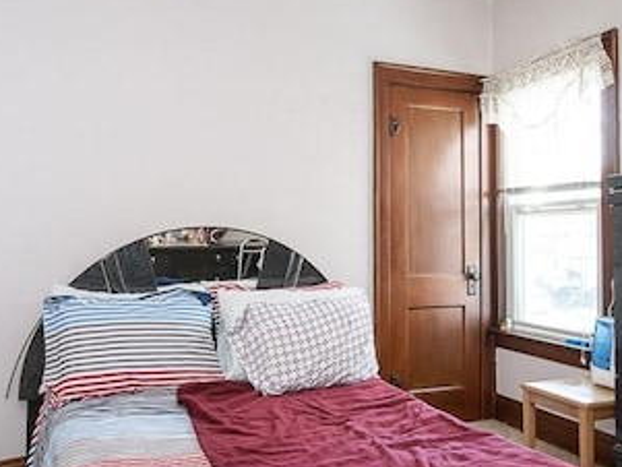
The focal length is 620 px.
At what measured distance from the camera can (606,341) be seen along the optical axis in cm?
281

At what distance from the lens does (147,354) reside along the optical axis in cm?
249

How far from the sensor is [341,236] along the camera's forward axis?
142 inches

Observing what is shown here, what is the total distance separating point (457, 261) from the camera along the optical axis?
383 cm

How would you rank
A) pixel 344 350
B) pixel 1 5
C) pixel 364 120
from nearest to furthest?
pixel 344 350, pixel 1 5, pixel 364 120

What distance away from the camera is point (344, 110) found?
3665 mm

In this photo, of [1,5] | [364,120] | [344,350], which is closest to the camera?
[344,350]

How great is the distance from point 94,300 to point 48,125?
0.93 m

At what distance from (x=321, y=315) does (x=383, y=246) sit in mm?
1165

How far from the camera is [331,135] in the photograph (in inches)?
143

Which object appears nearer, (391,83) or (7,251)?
(7,251)

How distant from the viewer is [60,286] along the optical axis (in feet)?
9.69

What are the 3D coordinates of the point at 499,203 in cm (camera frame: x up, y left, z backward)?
(19, -122, -394)

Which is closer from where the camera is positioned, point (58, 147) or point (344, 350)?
point (344, 350)

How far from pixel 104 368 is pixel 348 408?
0.96 m

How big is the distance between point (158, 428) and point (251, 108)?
195 cm

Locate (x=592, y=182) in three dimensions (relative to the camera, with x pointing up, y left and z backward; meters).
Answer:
(0.26, -1.50, -3.22)

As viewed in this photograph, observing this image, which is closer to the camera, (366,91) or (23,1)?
(23,1)

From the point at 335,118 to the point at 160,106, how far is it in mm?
988

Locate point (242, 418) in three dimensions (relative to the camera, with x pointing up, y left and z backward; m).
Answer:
(-0.64, 0.23, -2.10)

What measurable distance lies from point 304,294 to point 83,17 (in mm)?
1720

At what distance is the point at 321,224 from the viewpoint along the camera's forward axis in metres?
3.57

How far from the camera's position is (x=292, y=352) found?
8.07 feet
